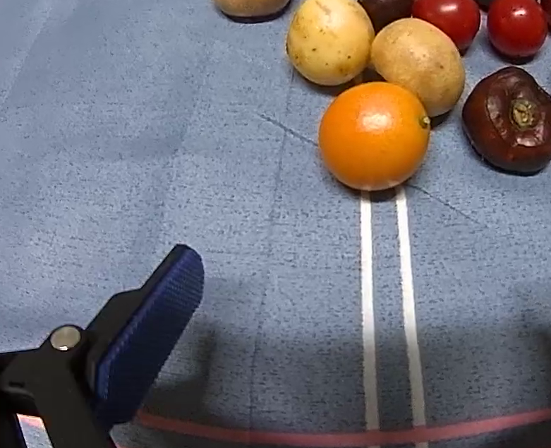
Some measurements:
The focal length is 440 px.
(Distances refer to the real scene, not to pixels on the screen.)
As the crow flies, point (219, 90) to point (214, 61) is 1.8 cm.
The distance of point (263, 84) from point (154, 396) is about 13.4 cm.
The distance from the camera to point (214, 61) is 19.4 cm.
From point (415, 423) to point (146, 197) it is 12.5 cm.
